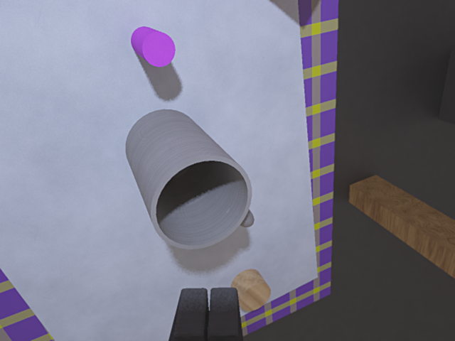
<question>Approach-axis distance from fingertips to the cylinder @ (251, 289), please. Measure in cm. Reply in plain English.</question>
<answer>In the gripper's forward direction, the gap from the tips to the cylinder @ (251, 289) measures 19.3 centimeters.</answer>
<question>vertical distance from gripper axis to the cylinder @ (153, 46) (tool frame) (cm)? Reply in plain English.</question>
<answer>According to the wrist camera, the cylinder @ (153, 46) sits relative to the claw's center line at 7.5 centimeters up.</answer>
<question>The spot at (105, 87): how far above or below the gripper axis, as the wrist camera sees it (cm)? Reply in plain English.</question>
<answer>On the wrist cam picture, the spot at (105, 87) is away from where the fingers aim, vertically, by 4.2 centimeters up.</answer>
